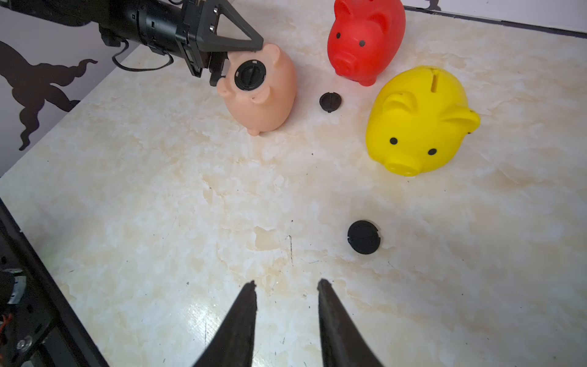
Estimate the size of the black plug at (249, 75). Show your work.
Real span ≈ 4.3 cm
Edge pixels: (234, 75), (265, 75)
Span in pixels = 265 - 234 = 31 px
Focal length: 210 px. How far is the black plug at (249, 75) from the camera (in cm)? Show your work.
Depth = focal length * real span / span in pixels = 210 * 4.3 / 31 = 29.1 cm
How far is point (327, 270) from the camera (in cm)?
25.0
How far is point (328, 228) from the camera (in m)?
0.269
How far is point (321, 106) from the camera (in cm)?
34.4
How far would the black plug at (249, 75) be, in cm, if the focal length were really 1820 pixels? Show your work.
Depth = focal length * real span / span in pixels = 1820 * 4.3 / 31 = 252.5 cm
